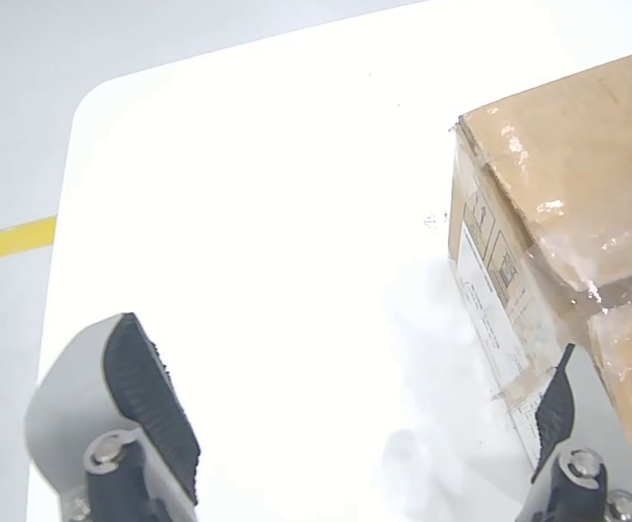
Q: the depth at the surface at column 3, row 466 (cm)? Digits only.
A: 106.7
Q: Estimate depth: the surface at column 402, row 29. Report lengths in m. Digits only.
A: 0.485
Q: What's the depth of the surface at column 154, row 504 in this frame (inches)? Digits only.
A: 2.8
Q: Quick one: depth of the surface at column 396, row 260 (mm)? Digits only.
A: 371
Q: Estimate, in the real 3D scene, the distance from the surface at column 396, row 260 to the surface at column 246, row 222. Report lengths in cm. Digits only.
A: 15.7
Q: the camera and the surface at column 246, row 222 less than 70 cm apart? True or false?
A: True.
